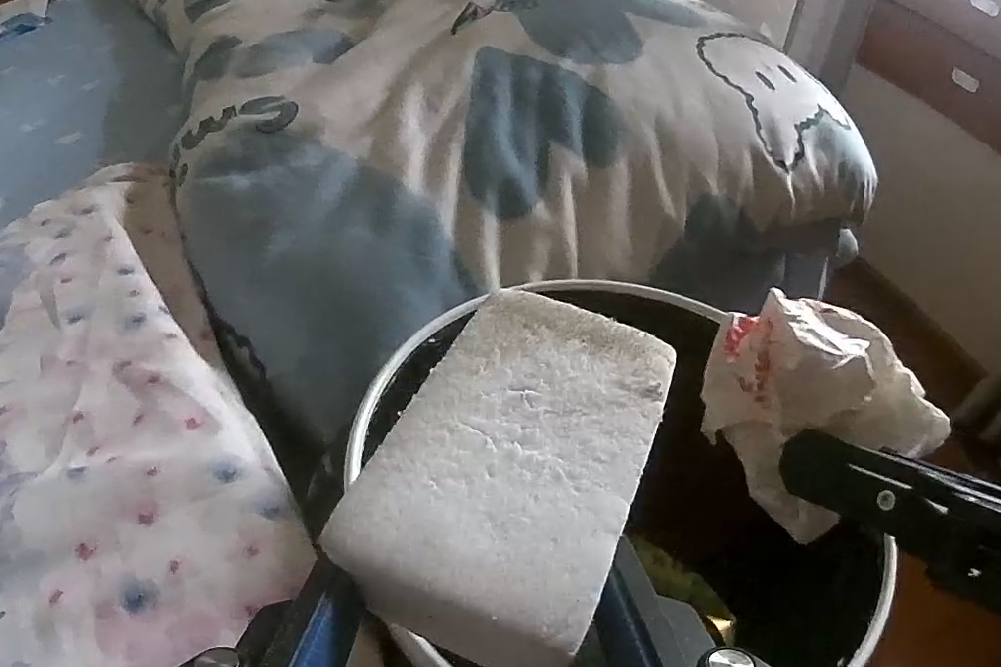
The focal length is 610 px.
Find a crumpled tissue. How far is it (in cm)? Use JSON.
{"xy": [801, 383], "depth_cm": 14.2}
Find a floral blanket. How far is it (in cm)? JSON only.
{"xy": [35, 455], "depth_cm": 19.7}
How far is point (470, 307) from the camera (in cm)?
24.3
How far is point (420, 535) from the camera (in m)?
0.098
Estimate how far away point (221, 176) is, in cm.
32.3
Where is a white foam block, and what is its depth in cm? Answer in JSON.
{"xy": [511, 478], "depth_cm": 10.6}
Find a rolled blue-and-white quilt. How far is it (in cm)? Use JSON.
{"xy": [500, 79], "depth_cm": 37.4}
